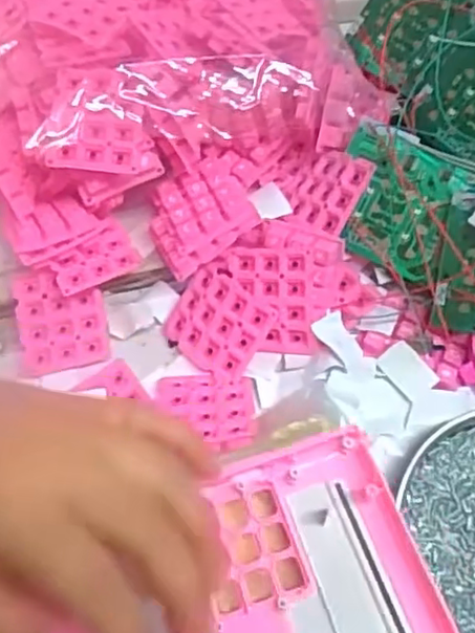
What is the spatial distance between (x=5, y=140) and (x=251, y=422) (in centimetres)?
21.5

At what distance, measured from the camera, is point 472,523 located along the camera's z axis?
0.340 meters

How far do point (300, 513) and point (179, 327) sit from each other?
12.6 cm

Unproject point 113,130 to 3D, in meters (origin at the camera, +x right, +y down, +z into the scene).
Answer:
(-0.069, -0.103, 0.347)

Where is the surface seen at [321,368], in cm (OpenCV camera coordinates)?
(4.5, 2.7, 36.7)

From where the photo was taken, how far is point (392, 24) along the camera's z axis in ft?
1.340

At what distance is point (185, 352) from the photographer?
1.247ft

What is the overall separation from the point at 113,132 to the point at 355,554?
0.797ft

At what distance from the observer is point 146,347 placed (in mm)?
392

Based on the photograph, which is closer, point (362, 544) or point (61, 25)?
point (362, 544)

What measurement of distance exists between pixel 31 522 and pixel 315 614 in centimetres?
13.9

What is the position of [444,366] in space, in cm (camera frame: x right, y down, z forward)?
(11.3, 2.6, 37.3)

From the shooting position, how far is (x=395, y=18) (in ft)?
1.336

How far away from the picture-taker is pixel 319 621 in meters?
0.295

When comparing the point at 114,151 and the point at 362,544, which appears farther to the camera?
the point at 114,151

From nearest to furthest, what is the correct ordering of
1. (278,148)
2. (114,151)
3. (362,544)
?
(362,544)
(114,151)
(278,148)

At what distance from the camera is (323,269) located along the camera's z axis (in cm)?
36.8

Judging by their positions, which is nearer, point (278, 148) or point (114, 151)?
point (114, 151)

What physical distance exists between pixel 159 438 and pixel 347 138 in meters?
0.214

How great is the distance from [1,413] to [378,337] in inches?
8.42

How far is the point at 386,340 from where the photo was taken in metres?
0.378

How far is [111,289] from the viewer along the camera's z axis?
1.313 feet

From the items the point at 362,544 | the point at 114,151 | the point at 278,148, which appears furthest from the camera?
the point at 278,148
